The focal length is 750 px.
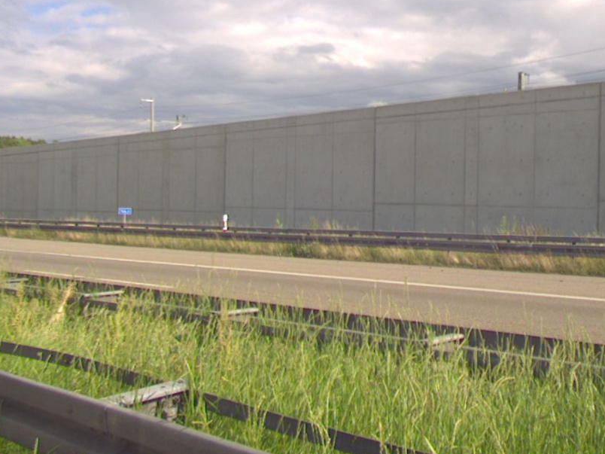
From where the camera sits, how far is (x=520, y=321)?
10.3 m

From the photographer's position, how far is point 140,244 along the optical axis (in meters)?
32.9

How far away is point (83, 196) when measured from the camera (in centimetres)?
4868

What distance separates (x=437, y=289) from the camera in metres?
14.7

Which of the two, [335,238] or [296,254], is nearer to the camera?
[296,254]

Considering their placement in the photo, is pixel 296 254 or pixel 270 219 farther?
pixel 270 219

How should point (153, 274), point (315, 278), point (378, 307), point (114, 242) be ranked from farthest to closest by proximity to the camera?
point (114, 242) > point (153, 274) > point (315, 278) > point (378, 307)

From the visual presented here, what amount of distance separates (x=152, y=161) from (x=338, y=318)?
33908mm

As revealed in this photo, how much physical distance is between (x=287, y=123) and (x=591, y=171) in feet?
50.0

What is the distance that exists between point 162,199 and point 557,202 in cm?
2376

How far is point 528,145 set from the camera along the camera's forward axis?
1035 inches

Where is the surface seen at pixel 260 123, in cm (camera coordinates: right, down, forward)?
(-197, -490, 3660)

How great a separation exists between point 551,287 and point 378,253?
31.1 feet

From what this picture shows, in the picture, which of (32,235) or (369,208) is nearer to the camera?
(369,208)

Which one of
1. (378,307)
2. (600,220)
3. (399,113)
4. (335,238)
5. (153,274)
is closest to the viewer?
(378,307)

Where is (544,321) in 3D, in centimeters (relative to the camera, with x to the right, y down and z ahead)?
(344, 130, 1041)

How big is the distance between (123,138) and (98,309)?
39.7 meters

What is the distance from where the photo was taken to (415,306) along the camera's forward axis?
40.1 ft

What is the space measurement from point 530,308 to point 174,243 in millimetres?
21313

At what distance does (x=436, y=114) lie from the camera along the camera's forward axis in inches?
1147

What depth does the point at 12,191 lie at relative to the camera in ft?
182

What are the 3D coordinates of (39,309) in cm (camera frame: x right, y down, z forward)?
(-236, 72, 715)

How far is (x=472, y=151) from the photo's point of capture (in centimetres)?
2800
